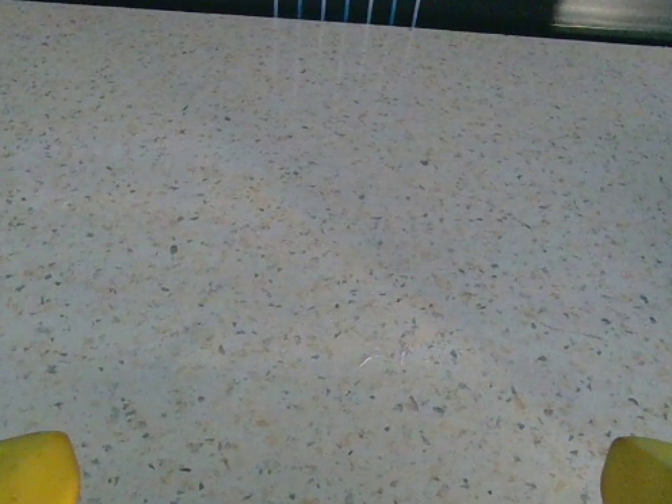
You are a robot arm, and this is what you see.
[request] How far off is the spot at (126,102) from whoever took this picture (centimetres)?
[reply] Somewhere near 30.6 centimetres.
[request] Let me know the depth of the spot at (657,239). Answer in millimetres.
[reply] Depth: 266 millimetres.
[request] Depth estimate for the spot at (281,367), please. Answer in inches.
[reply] 7.6 inches.
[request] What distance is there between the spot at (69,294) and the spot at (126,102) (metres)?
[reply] Straight line: 0.143 metres.
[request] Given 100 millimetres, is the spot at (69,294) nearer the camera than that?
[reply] no
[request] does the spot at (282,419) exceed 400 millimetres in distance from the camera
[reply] no
